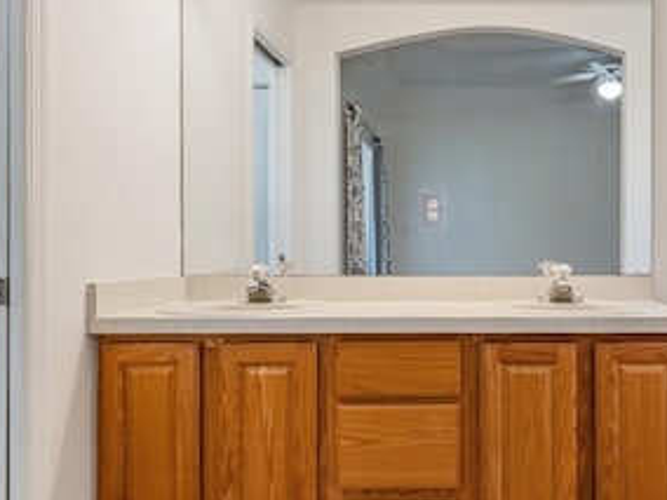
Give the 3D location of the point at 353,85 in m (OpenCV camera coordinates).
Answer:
(0.07, -0.54, 2.76)

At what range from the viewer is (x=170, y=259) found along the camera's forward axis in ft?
8.84

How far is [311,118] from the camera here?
2.78 metres

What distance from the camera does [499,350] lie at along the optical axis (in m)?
2.08

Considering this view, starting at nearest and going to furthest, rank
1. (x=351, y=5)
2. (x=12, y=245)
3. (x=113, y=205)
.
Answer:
(x=12, y=245) → (x=113, y=205) → (x=351, y=5)

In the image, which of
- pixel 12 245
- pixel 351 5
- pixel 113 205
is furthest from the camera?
pixel 351 5

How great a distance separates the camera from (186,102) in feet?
9.15

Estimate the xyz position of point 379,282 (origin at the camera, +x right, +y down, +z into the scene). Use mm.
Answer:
(158, 108, 2750)

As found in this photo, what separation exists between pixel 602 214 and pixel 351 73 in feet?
3.10

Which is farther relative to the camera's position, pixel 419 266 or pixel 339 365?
pixel 419 266

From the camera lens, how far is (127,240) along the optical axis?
7.92 ft

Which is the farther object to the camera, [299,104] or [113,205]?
[299,104]

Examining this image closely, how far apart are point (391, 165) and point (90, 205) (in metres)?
0.96

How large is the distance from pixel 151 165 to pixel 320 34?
703mm

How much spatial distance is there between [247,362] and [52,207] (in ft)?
1.92

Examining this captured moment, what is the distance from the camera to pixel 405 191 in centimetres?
271

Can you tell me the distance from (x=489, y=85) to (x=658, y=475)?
4.39 ft

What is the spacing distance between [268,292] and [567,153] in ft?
3.43

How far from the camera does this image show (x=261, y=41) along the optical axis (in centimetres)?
280

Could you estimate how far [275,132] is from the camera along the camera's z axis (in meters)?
2.80

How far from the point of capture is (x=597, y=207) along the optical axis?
8.58 ft

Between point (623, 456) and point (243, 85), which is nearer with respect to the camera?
point (623, 456)

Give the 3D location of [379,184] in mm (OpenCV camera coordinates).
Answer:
(157, -215, 2724)
